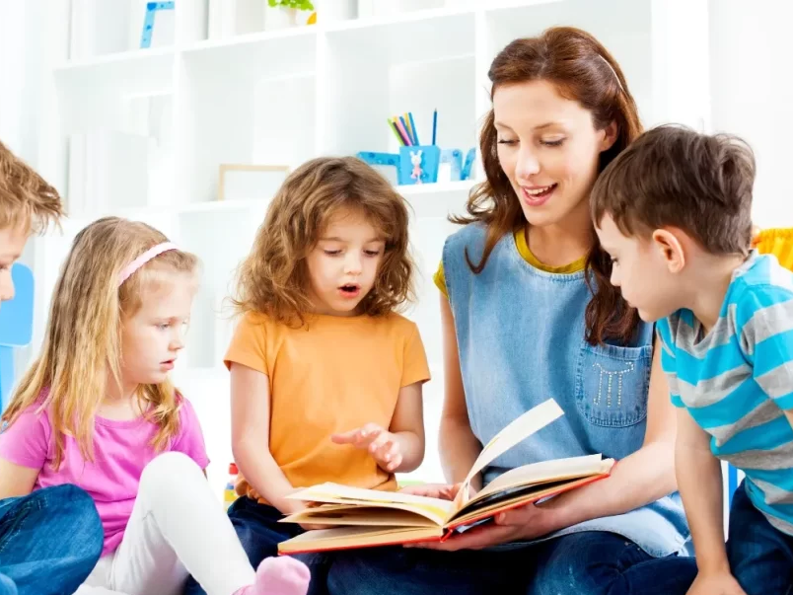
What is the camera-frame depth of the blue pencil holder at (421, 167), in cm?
219.9
